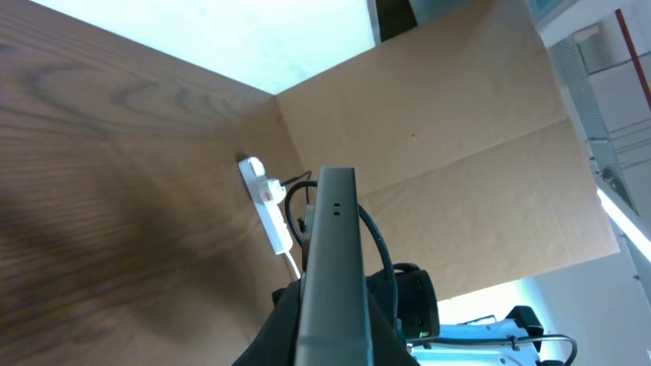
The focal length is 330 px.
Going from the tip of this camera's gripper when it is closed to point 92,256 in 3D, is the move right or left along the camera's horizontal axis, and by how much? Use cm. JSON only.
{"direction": "left", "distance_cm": 22.6}

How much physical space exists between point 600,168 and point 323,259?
3775 millimetres

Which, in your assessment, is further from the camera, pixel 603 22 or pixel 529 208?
pixel 603 22

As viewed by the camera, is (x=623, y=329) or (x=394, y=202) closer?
(x=394, y=202)

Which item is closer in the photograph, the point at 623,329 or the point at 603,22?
the point at 603,22

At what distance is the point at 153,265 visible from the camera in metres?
0.38

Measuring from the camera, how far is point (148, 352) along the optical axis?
332 mm

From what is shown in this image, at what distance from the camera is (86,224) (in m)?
0.32

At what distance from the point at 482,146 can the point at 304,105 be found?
560 mm

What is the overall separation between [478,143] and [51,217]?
37.98 inches

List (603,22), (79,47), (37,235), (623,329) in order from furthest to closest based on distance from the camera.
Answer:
(623,329) > (603,22) > (79,47) > (37,235)

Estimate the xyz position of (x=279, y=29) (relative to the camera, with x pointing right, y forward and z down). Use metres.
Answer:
(-0.099, 0.664, -0.310)

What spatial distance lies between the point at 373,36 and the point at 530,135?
1.704ft

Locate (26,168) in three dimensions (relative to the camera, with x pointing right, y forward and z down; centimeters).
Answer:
(-26.6, 28.9, -1.3)

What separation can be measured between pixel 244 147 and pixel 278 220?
182 millimetres

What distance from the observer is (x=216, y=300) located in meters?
0.46

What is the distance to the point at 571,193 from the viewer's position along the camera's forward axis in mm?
911

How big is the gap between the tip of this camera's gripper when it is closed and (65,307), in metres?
0.29

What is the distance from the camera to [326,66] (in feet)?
3.34

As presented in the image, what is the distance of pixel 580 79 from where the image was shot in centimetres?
276.5

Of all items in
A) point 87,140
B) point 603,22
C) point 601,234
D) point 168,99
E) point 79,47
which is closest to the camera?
point 87,140

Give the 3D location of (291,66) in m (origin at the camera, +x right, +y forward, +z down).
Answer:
(-0.100, 0.898, -0.318)

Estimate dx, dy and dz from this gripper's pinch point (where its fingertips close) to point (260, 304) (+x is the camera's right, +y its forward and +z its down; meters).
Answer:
(-0.114, 0.465, 0.172)

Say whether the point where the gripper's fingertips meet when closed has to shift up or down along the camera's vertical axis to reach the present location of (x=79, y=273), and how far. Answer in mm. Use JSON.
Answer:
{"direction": "down", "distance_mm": 49}

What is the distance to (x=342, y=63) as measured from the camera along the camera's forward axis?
3.383 ft

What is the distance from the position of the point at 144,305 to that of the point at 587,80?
135.51 inches

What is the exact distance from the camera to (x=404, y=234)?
1.04 m
